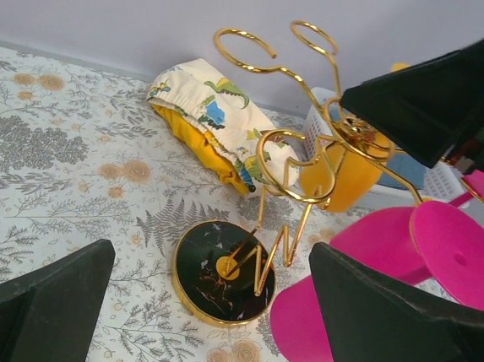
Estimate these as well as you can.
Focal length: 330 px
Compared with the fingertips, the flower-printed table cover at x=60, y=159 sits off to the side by 22 cm left.
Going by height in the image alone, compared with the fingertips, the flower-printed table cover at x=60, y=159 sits higher.
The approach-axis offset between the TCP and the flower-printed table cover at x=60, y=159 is 28 cm.
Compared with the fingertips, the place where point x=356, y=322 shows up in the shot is lower.
